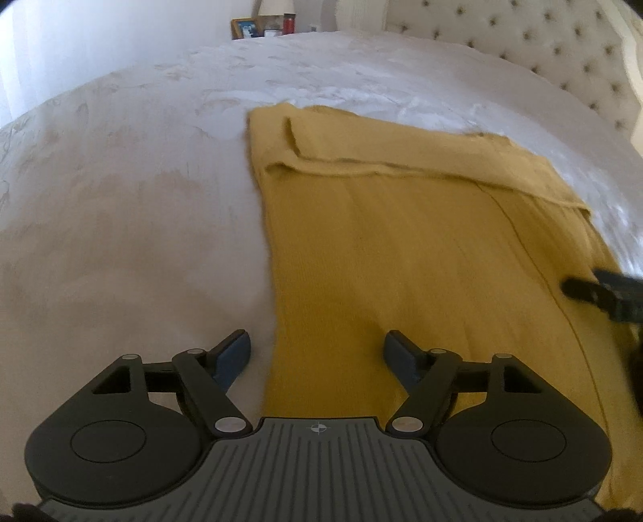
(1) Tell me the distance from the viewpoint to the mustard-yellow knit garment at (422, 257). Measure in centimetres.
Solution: Maybe 17.9 centimetres.
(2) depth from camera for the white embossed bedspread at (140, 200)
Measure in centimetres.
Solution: Its depth is about 19.4 centimetres.
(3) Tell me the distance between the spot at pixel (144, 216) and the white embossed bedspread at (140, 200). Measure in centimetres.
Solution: Looks like 2.2 centimetres.
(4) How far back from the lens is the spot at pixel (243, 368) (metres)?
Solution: About 0.126 metres.
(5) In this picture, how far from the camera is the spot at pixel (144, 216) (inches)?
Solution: 7.2 inches from the camera.
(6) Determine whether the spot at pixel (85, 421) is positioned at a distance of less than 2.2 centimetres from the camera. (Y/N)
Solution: N
